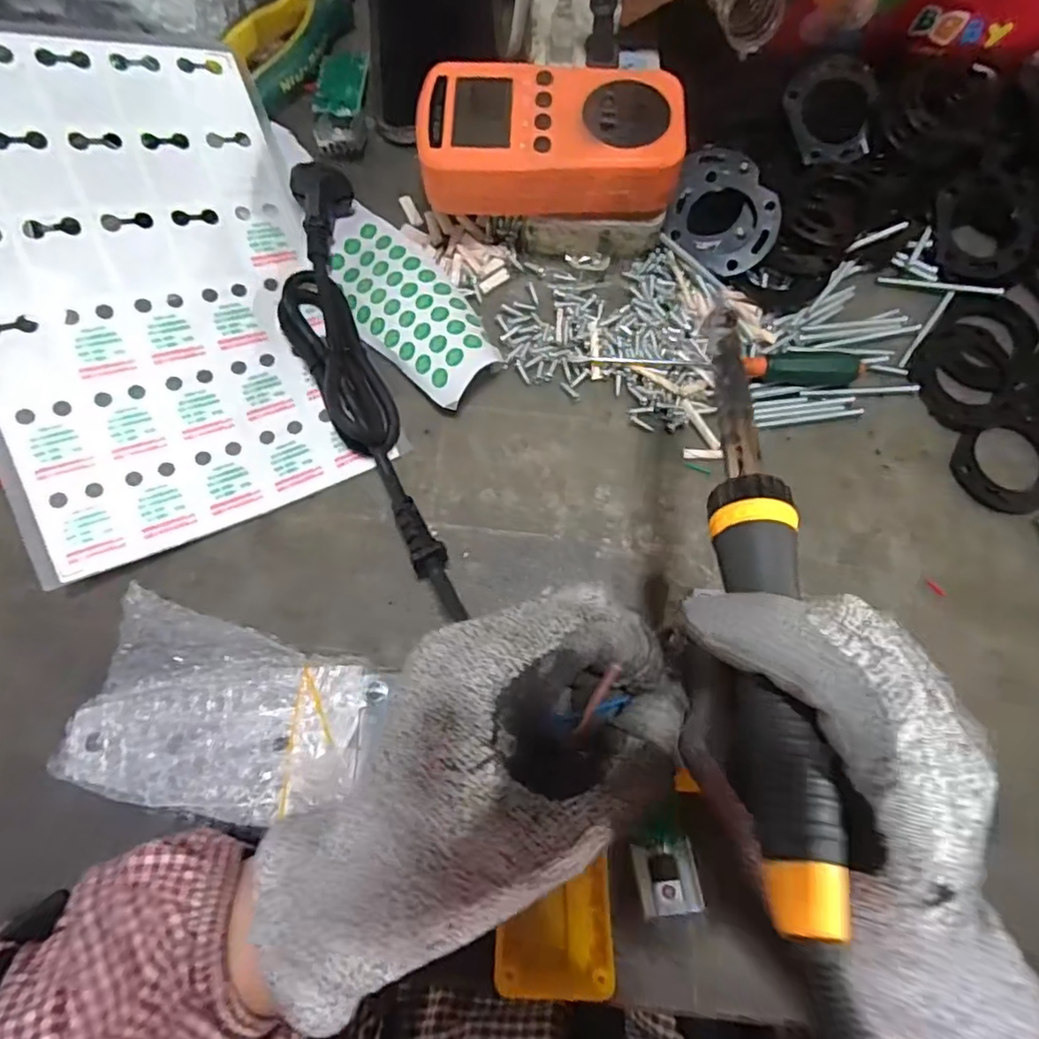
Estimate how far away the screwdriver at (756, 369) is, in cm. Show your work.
Edge pixels: (575, 361), (866, 363)
Physical size parallel to the image plane ≈ 15.4 cm
Size in the image = √((866 − 575)² + (363 − 361)²) = 291 px
Focal length ≈ 610 px
Depth = focal length × physical size / size in the image = 610 × 15.4 / 291 = 32.3 cm
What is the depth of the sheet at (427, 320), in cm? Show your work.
Edge pixels: (337, 220), (490, 369)
Physical size parallel to the image plane ≈ 11.5 cm
Size in the image = √((490 − 337)² + (369 − 220)²) = 214 px
Depth = focal length × physical size / size in the image = 610 × 11.5 / 214 = 32.8 cm
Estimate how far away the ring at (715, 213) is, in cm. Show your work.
Edge pixels: (682, 166), (774, 245)
Physical size parallel to the image plane ≈ 6.5 cm
Size in the image = √((774 − 682)² + (245 − 166)²) = 121 px
Depth = focal length × physical size / size in the image = 610 × 6.5 / 121 = 32.8 cm
